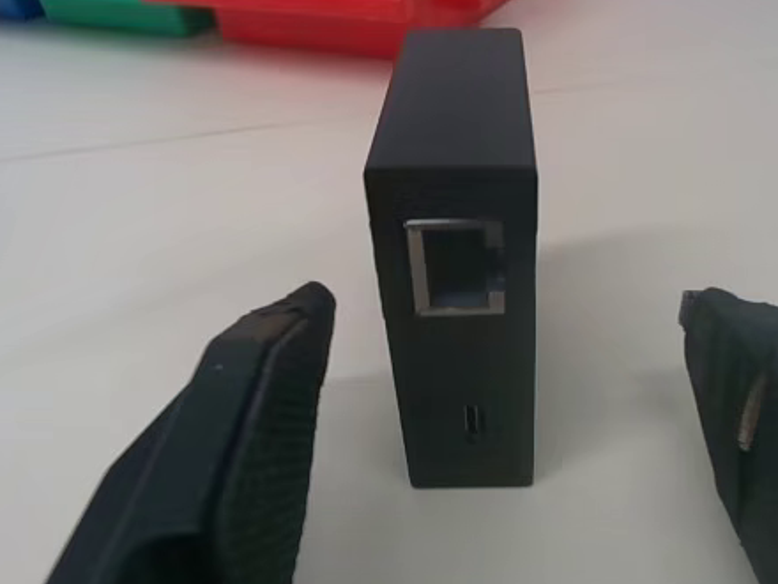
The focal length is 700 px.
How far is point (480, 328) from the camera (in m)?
0.091
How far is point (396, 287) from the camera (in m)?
0.089
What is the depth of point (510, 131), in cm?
8.9
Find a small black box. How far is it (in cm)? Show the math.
Pixel: (451, 177)
Opposite edges: (375, 259), (534, 259)
Size in pixels = 534 - 375 = 159 px
True size ~ 2.0 cm
Distance = focal length * true size / size in pixels = 700 * 2.0 / 159 = 8.8 cm
